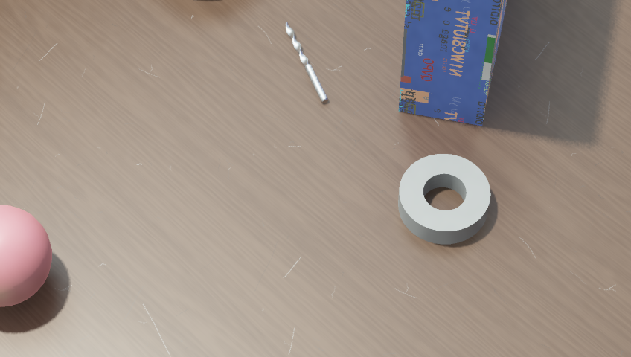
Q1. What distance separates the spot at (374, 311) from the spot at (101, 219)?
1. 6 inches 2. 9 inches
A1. 2

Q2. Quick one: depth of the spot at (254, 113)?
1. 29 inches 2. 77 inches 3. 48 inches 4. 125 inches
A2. 3

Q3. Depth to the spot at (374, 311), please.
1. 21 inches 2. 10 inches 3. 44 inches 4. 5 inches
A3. 3

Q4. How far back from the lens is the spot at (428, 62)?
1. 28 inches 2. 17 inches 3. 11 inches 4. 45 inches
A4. 4

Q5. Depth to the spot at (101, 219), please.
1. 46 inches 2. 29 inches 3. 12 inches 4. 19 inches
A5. 1

